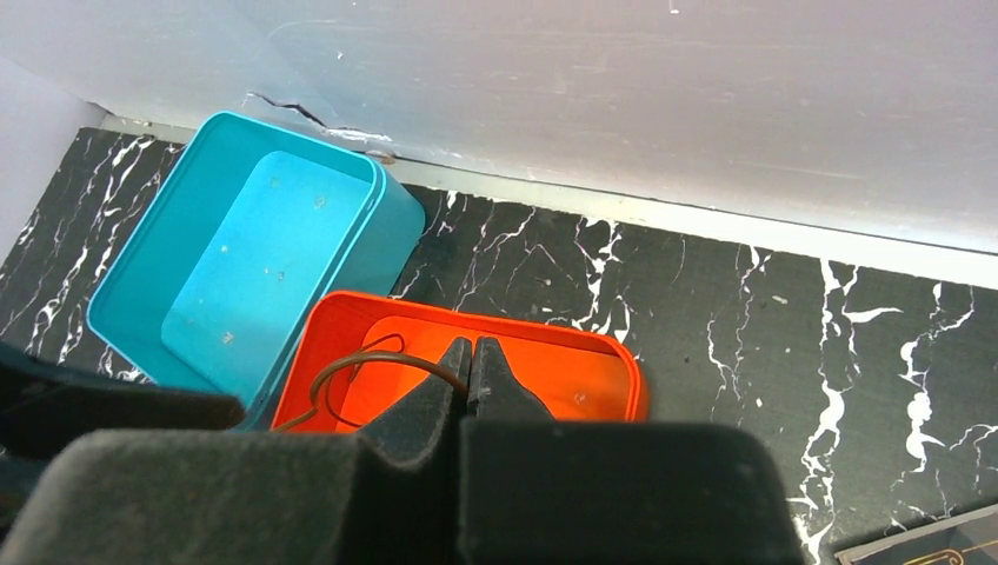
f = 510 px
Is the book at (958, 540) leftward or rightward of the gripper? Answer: Right
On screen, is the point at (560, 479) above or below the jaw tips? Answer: Below
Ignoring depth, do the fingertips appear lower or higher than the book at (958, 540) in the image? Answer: Higher
